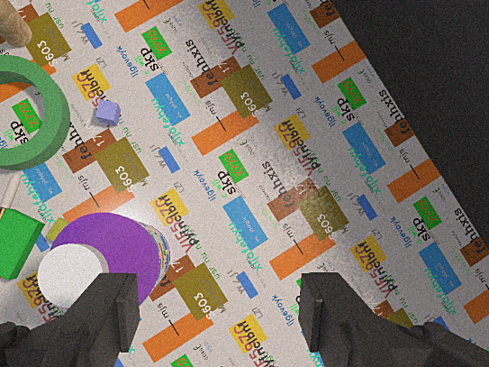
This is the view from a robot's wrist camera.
### What translation, sideways and vertical only, points the jaws at the block at pixel <108, 112> (cm)? Tell me briefly.
About 11.0 cm to the left and 5.3 cm up.

### The plug at pixel <8, 197>: left or right of the hand? Tell me briefly.
Easy: left.

### Do we move right or left to line up with the bottle at pixel <86, 261>? Tell me briefly.
That's left.

### Shift needed to aim at pixel <61, 16>, excluding any forward motion (cm)? Tell me briefly.
Adjust 16.6 cm to the left and 14.8 cm up.

